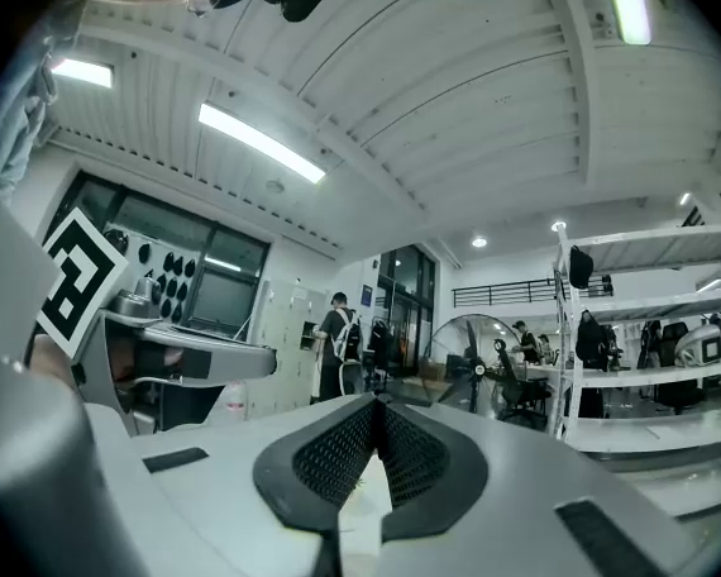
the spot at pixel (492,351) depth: 43 inches
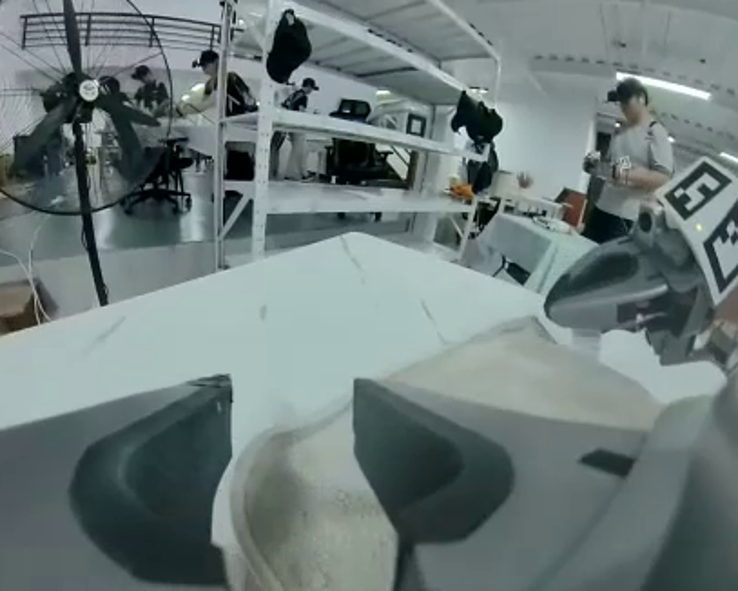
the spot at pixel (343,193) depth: 59 inches
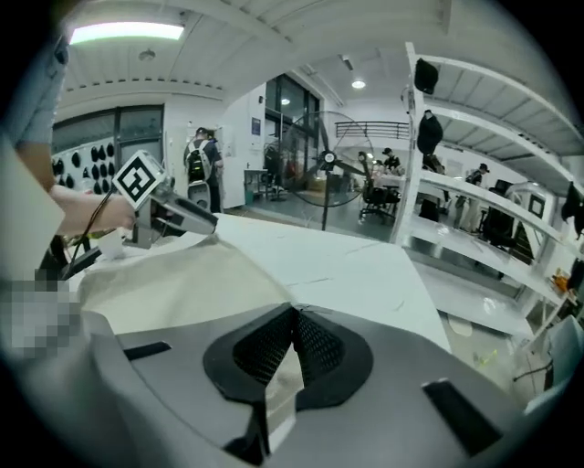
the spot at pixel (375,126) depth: 175 inches
